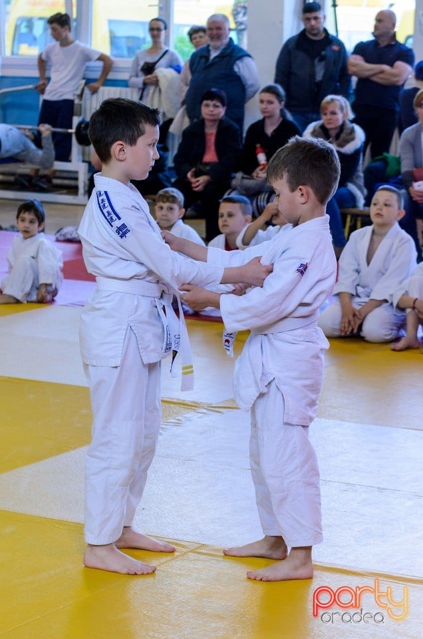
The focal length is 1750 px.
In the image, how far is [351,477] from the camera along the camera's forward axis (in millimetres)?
6613

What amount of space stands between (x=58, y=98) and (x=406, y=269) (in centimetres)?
1178

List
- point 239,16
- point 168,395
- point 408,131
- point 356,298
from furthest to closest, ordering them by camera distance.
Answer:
point 239,16 → point 408,131 → point 356,298 → point 168,395

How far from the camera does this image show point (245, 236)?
40.4ft

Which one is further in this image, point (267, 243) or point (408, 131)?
point (408, 131)

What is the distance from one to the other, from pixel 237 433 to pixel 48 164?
50.7 ft

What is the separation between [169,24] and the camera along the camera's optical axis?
74.1 feet

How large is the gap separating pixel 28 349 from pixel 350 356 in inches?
77.9

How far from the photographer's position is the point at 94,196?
17.0 ft

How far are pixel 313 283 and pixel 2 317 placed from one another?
714 cm

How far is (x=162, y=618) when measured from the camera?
4465 millimetres

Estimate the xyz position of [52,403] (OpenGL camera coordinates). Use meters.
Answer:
(-0.76, -0.40, -8.31)

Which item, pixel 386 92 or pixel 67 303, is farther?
pixel 386 92

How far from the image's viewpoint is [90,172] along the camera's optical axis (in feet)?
73.7

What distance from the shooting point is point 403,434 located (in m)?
7.72

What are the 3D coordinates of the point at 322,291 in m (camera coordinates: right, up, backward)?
(0.33, 0.08, -5.12)

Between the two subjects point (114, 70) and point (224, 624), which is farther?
point (114, 70)

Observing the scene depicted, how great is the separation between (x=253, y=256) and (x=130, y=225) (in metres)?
0.66

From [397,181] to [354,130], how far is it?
0.83 meters

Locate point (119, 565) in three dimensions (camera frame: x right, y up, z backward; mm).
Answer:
(-263, -702, -5008)

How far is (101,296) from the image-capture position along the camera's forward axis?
5160 mm

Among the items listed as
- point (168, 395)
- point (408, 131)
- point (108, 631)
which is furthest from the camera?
point (408, 131)

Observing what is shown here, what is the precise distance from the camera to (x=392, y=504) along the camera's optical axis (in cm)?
612
